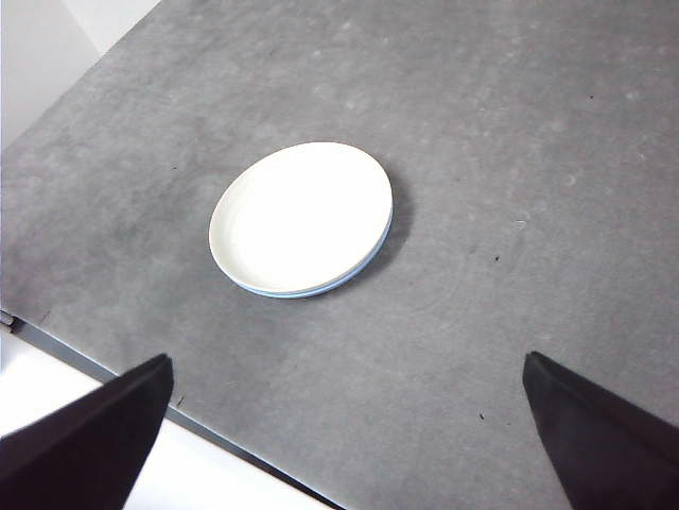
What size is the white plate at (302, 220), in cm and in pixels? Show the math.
Physical size ≈ 19.7 cm
Edge pixels: (218, 263), (387, 178)
Apparent size = √((387 − 218)² + (263 − 178)²) = 189 px
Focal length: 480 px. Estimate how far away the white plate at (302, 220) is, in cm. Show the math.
Depth = focal length × physical size ÷ apparent size = 480 × 19.7 ÷ 189 = 50.0 cm
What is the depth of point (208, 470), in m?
0.412
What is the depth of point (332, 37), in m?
0.723
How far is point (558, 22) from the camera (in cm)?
62.5
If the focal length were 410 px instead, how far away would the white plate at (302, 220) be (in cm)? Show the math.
Depth = focal length × physical size ÷ apparent size = 410 × 19.7 ÷ 189 = 42.7 cm
